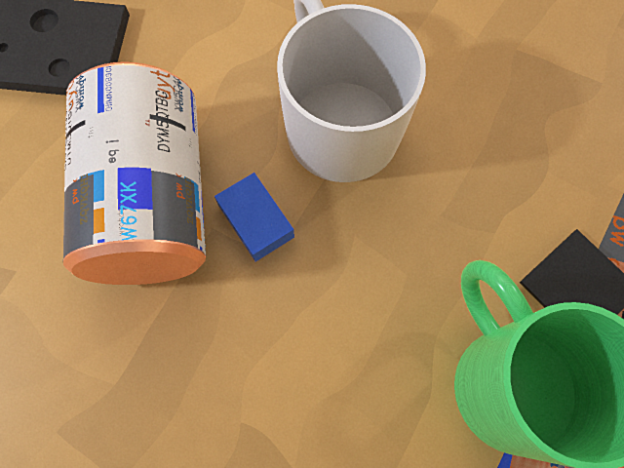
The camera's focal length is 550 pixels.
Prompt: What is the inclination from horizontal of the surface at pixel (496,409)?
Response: 90 deg

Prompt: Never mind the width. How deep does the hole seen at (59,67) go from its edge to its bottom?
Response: 0.3 cm

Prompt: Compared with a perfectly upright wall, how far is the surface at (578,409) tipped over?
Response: 1 deg

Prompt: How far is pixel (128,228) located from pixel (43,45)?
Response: 19.1 cm

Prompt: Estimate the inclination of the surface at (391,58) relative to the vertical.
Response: 2 deg

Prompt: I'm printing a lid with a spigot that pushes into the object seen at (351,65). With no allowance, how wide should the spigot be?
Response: 7.6 cm

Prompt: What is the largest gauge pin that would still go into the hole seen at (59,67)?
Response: 1.4 cm

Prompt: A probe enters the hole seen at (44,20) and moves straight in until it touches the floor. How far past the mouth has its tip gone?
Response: 0.6 cm

